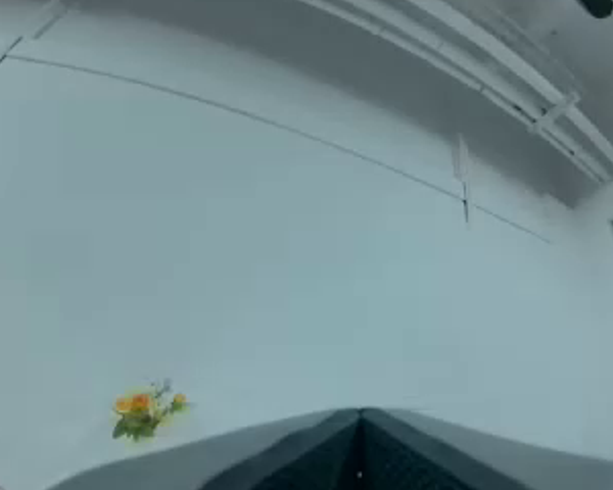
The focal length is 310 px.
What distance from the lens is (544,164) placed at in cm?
197.0

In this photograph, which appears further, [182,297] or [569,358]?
[569,358]

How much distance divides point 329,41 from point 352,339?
5.324ft

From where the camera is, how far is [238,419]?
2.606ft

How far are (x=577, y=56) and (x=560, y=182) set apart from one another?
1025 millimetres

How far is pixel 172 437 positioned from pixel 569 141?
2.422m

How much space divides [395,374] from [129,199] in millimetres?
1052

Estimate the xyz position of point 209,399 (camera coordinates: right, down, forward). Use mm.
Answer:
(-279, 423, 795)

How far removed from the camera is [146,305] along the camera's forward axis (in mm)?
839

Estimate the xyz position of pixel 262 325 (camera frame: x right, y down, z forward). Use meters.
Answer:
(-0.136, 0.243, 0.919)

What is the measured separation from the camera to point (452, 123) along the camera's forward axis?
169.8 cm

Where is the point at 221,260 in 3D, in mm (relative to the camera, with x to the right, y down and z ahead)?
(-264, 46, 958)

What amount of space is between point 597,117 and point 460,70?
161.5 centimetres

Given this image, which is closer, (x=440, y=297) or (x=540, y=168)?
(x=440, y=297)

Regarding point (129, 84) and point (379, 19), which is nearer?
point (129, 84)

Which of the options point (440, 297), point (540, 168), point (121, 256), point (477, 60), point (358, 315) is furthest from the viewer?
point (540, 168)

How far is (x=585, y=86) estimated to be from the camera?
1761 mm

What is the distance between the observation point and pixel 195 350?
2.739 ft

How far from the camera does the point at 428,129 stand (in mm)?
1586

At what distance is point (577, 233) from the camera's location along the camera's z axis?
1.778m

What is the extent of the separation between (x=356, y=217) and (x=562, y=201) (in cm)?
188.3

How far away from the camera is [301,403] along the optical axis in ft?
2.827

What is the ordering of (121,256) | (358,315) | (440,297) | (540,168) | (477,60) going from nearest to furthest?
(121,256)
(358,315)
(440,297)
(477,60)
(540,168)
